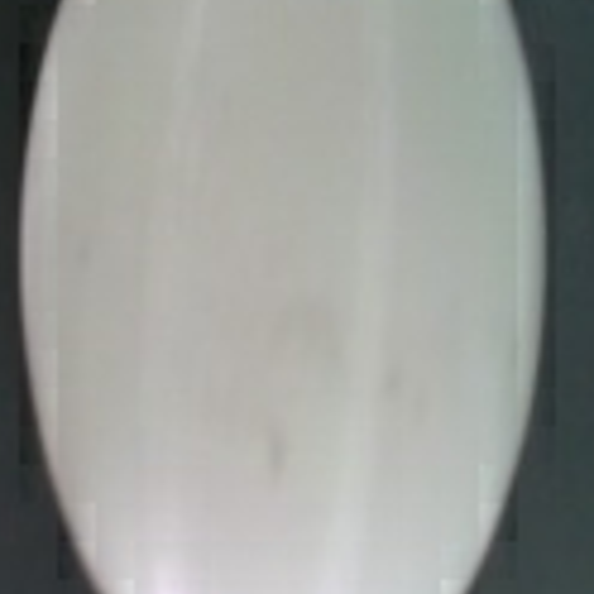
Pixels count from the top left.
**Question:** Tell me the distance between the spot at (165, 529) and the spot at (11, 117). (Unit: centimeters) A rough figure will do. Spell it out.
**Answer:** Five centimetres.

**Question:** For this image, determine the depth of the spot at (11, 529). (Unit: centimeters) A rough figure will do. Spell it out.
**Answer:** Twelve centimetres.

**Question:** Does the spot at (313, 59) lie farther from the camera than the spot at (553, 31)?
**Answer:** No.

**Question:** Find the distance between the spot at (11, 117) and the camera. (Unit: centimeters) A rough figure will do. Spell it out.
**Answer:** Eleven centimetres.

**Question:** what is distance of the spot at (505, 404) to the camera
(Unit: centimeters) A rough figure will do. Spell it out.
**Answer:** Nine centimetres.

